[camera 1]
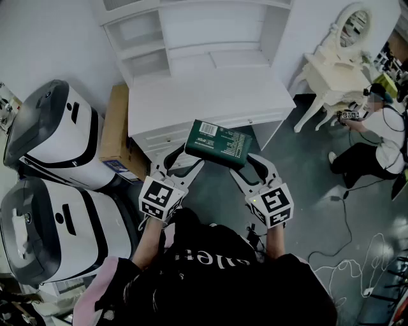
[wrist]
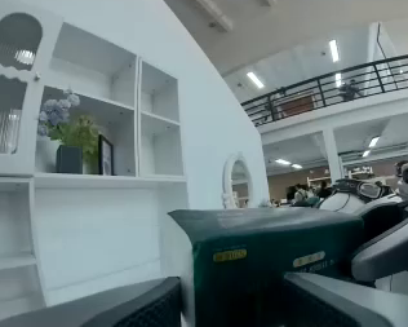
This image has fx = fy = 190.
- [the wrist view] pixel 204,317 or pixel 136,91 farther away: pixel 136,91
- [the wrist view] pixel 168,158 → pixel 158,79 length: 0.482 m
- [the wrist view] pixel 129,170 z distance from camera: 0.903 m
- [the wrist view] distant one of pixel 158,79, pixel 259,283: pixel 158,79
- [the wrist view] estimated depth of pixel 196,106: 1.784 m
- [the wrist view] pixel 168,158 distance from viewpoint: 1.173 m
